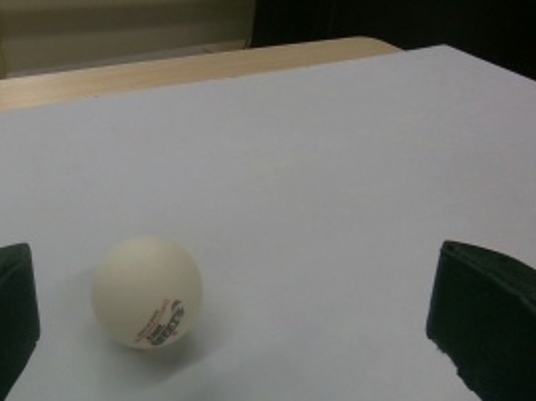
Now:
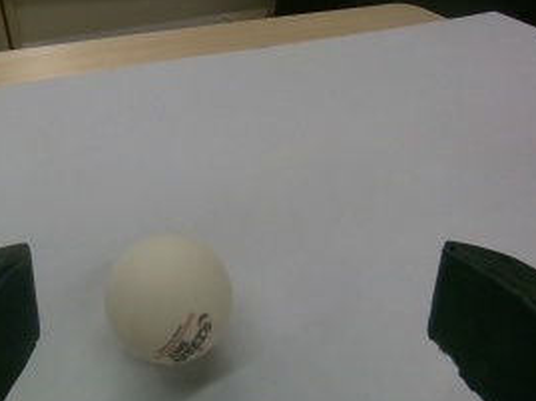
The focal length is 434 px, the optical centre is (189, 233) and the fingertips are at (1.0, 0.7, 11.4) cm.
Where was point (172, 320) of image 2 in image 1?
[149, 307]
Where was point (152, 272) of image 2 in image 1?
[133, 267]
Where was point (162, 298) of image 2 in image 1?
[141, 288]
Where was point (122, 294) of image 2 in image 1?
[106, 290]
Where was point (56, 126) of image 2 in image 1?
[44, 148]
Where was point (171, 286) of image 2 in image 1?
[149, 278]
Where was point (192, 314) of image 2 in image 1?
[166, 300]
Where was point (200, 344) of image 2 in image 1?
[174, 327]
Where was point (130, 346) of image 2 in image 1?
[113, 332]
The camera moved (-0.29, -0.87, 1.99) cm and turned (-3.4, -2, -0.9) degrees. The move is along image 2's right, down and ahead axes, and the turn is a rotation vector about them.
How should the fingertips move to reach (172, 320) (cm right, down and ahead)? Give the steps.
Match in image 1: (149, 307)
Lens distortion: small
Corrected for the turn = (149, 307) rotated by (3.4, 2, 0.9) degrees = (164, 280)
Shift in y = 280 - 320 = -40 px
Pixels from centre = 280 - 233 = 47 px
Depth = (focal length * move down - pixels from centre * move ahead) / shift = (434 * (-0.87) - 47 * 1.99) / (-40) = (-377.58 - 93.53) / (-40) = -471.11 / (-40) = 11.8 cm
Right of the camera = (x - centre x) * depth / focal length = (172 - 189) * 11.8 / 434 = -0.5 cm
Down from the camera = (y - centre y) * depth / focal length = (320 - 233) * 11.8 / 434 = 2.4 cm
Offset = (right, down, depth) - fingertips = (-0.5, 2.4, 11.8) - (1.0, 0.7, 11.4) = (-1.5, 1.7, 0.4) cm
Between the fingers? maybe
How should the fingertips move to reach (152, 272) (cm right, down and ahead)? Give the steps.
Match in image 1: (133, 267)
Lens distortion: small
Corrected for the turn = (133, 267) rotated by (3.4, 2, 0.9) degrees = (148, 240)
Shift in y = 240 - 272 = -32 px
Pixels from centre = 240 - 233 = 7 px
Depth = (focal length * move down - pixels from centre * move ahead) / shift = (434 * (-0.87) - 7 * 1.99) / (-32) = (-377.58 - 13.93) / (-32) = -391.51 / (-32) = 12.2 cm
Right of the camera = (x - centre x) * depth / focal length = (152 - 189) * 12.2 / 434 = -1.0 cm
Down from the camera = (y - centre y) * depth / focal length = (272 - 233) * 12.2 / 434 = 1.1 cm
Offset = (right, down, depth) - fingertips = (-1.0, 1.1, 12.2) - (1.0, 0.7, 11.4) = (-2.0, 0.4, 0.8) cm
Between the fingers? maybe
